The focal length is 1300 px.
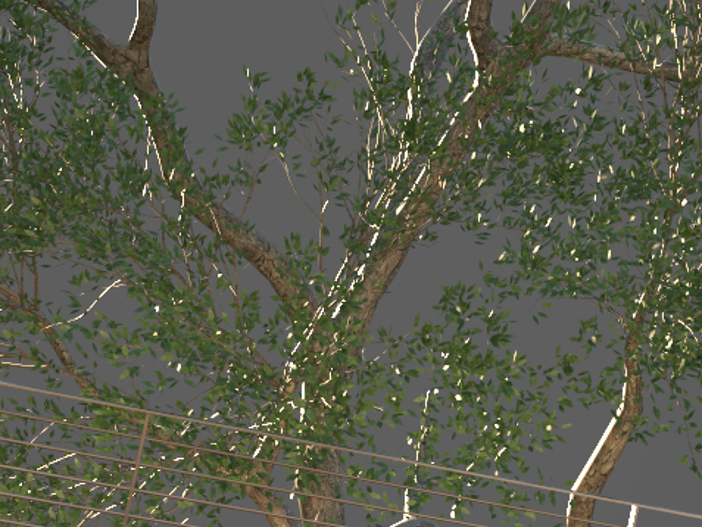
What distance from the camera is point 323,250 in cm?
849

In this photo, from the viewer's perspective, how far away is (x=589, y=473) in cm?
954

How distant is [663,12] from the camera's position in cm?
747

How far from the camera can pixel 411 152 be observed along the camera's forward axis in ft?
23.1

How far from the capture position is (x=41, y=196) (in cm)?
786

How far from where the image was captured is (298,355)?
23.2 feet

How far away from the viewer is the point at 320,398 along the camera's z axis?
766 cm

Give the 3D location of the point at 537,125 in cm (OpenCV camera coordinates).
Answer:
(111, -81, 767)

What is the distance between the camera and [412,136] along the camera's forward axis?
7.14 metres

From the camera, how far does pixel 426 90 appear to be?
14.0 metres
